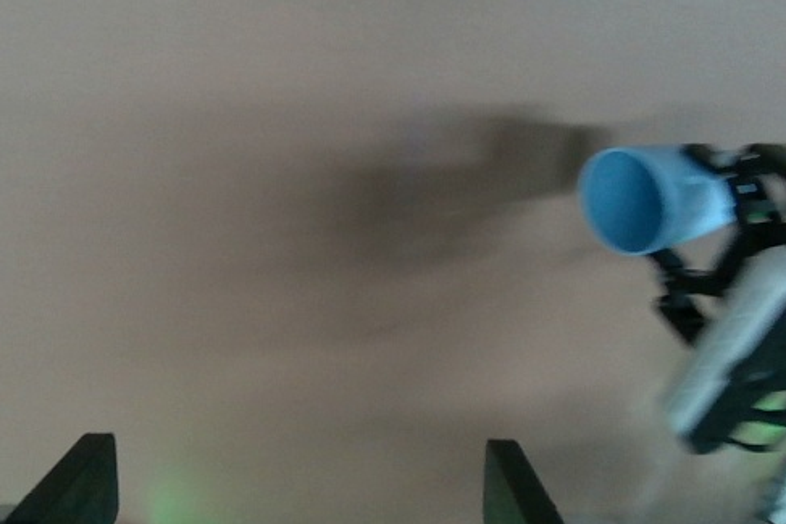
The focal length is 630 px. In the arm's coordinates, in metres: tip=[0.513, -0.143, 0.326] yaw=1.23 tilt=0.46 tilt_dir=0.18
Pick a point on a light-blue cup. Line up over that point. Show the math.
Light-blue cup: at (649, 199)
Going straight down, the gripper lands at: (214, 117)
Gap right in the image: about 0.294 m
Gap up in the image: about -0.054 m
Image right, in the arm's axes = (cos(yaw), sin(yaw)) = (cos(1.23), sin(1.23)) = (0.334, 0.942)
Image up, in the arm's axes = (-sin(yaw), cos(yaw)) = (-0.942, 0.334)
Move = gap right * image right + gap up * image up = 0.294 * (0.334, 0.942) + (-0.054) * (-0.942, 0.334) = (0.149, 0.259) m
Goal = tip + move = (0.513, -0.143) + (0.149, 0.259) = (0.662, 0.116) m
Distance to move = sqrt(0.149^2 + 0.259^2) = 0.299 m
Already lined up (within 0.02 m)? 0.299 >= 0.02, so no
